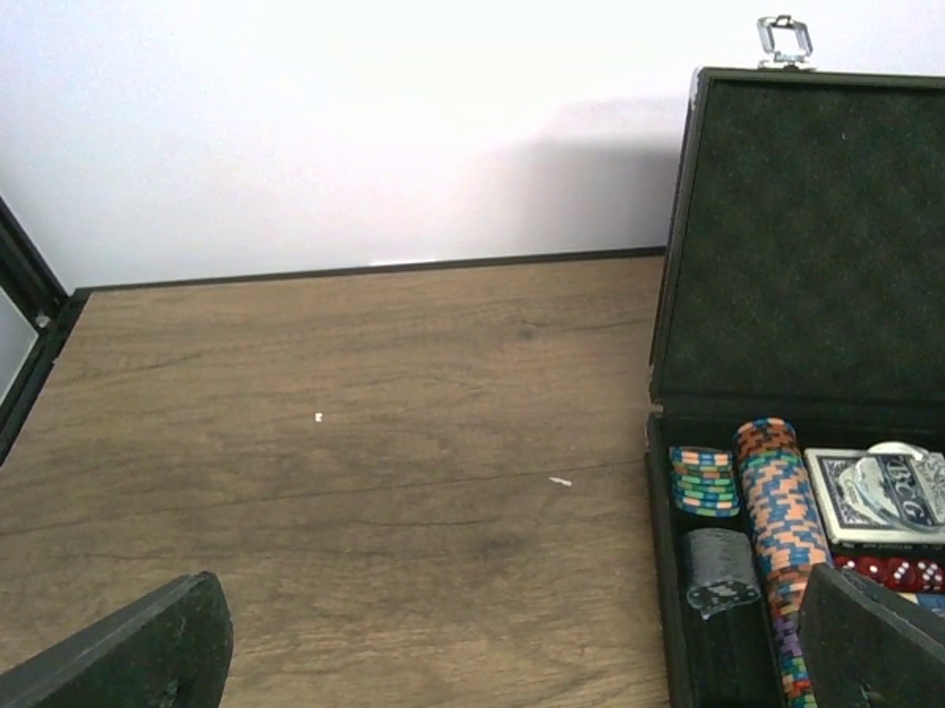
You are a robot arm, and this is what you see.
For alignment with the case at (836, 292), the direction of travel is right.
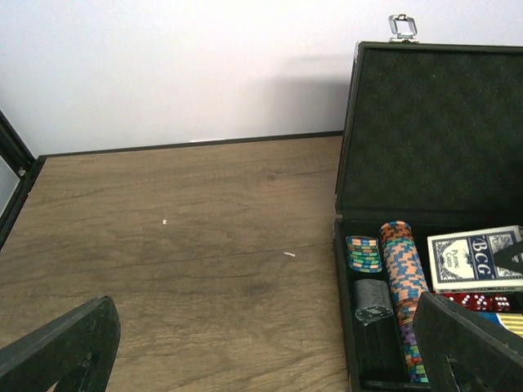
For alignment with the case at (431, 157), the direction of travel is right.
